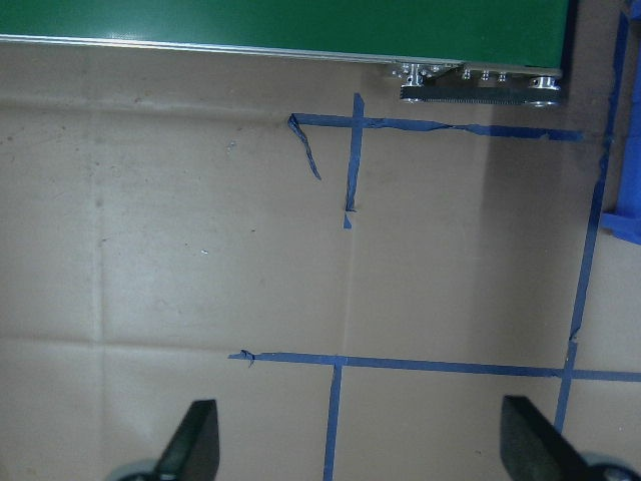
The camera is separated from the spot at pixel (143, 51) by 431 mm.
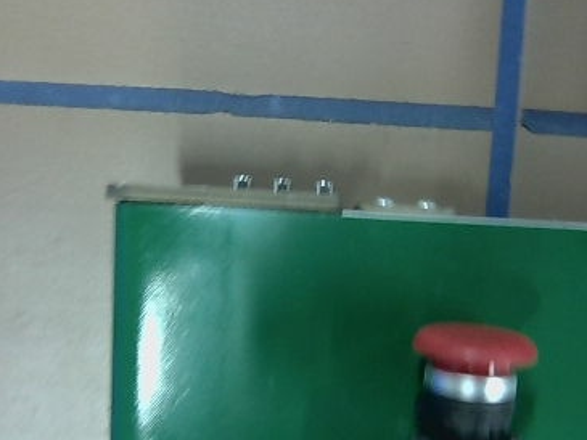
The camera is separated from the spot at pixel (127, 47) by 331 mm.
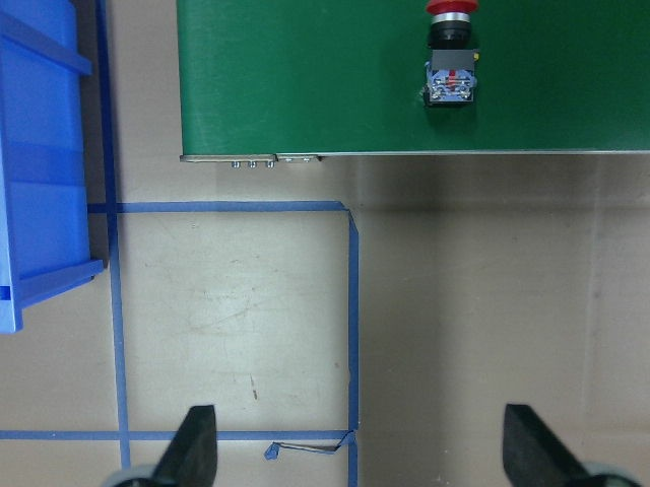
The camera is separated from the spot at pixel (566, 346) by 482 mm.
